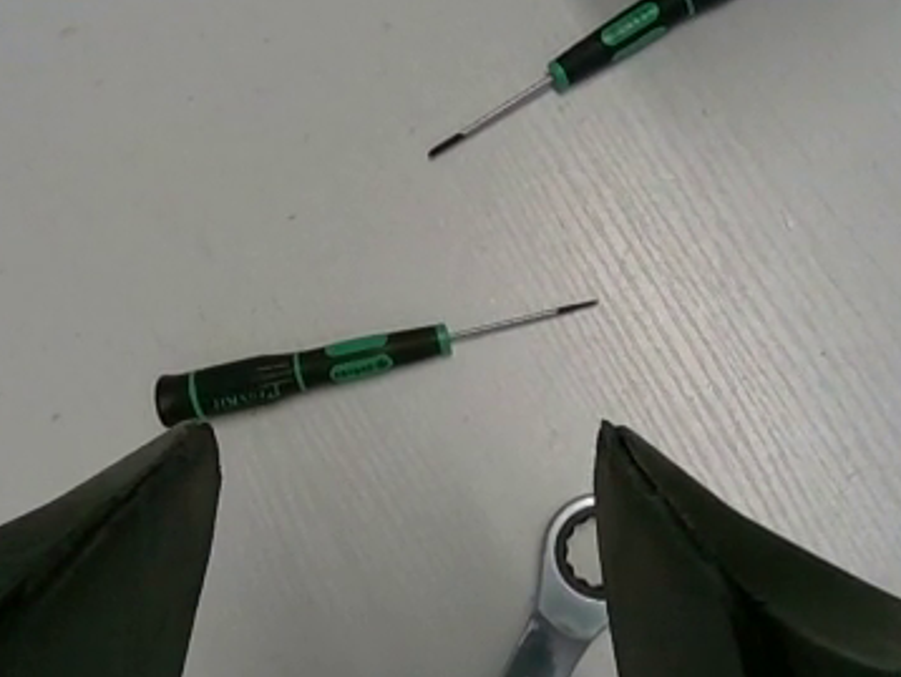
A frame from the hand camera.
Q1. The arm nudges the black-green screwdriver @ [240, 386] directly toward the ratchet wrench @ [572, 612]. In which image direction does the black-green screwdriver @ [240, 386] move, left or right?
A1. Right.

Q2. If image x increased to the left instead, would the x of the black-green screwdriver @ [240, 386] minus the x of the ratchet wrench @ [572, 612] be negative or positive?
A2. Positive.

